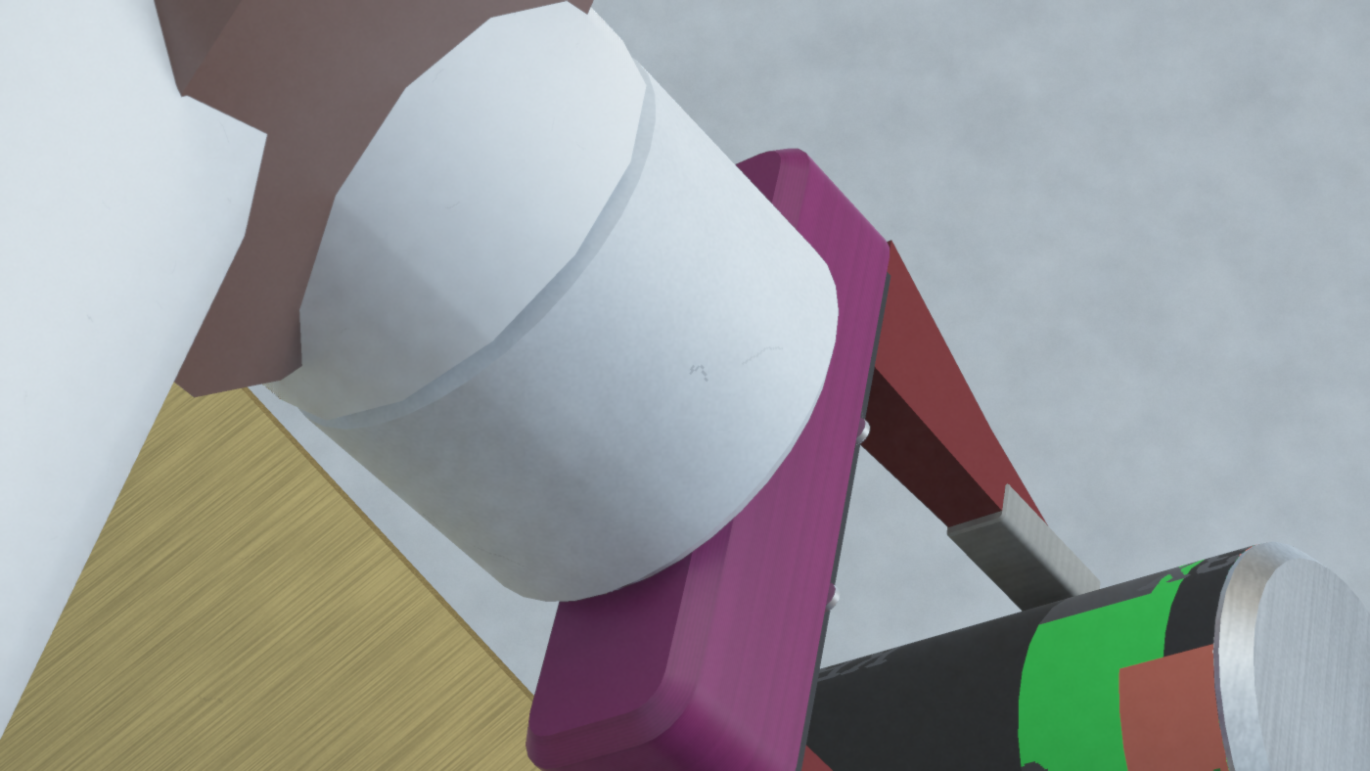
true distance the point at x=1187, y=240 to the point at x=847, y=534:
0.3 meters
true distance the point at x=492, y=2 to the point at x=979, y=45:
1.4 meters
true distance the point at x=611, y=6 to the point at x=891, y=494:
0.4 meters
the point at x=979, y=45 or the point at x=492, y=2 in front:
The point at x=492, y=2
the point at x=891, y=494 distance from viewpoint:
1.5 meters
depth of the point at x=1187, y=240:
1.6 meters
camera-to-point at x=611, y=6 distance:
1.7 meters
